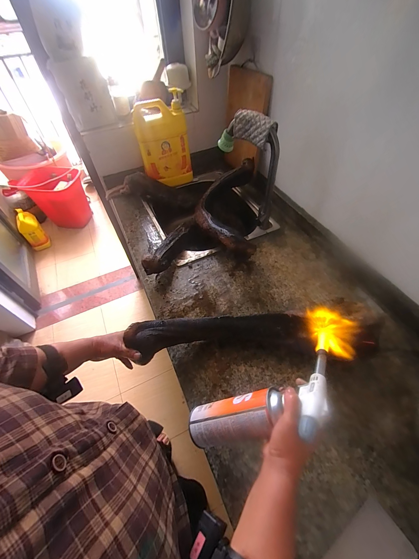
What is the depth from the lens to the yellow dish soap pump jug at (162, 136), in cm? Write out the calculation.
Edges: (170, 87), (182, 185)
Physical size parallel to the image plane ≈ 38.3 cm
Size in the image = √((182 - 170)² + (185 - 87)²) = 99 px
Focal length ≈ 240 px
Depth = focal length × physical size / size in the image = 240 × 38.3 / 99 = 92.8 cm
